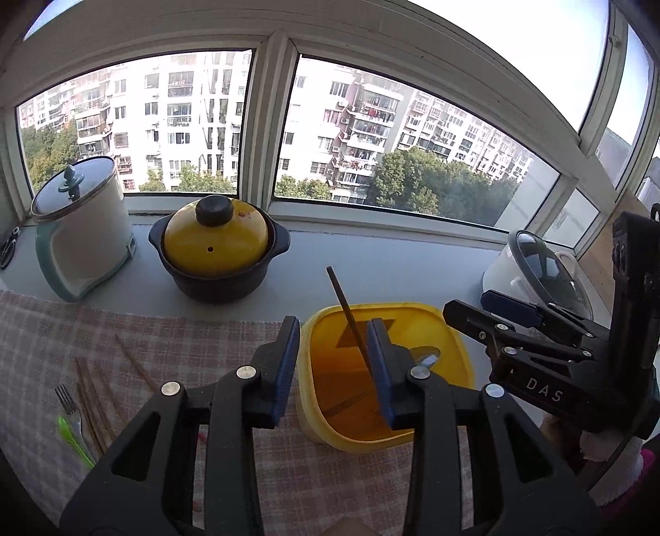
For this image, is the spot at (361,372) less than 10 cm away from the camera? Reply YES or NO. NO.
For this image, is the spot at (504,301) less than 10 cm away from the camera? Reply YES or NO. NO.
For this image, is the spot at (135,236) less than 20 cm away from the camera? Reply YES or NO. NO.
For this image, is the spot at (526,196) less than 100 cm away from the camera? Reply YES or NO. YES.
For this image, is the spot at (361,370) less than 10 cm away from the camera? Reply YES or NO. NO.
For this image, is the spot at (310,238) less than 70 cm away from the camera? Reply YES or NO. YES.
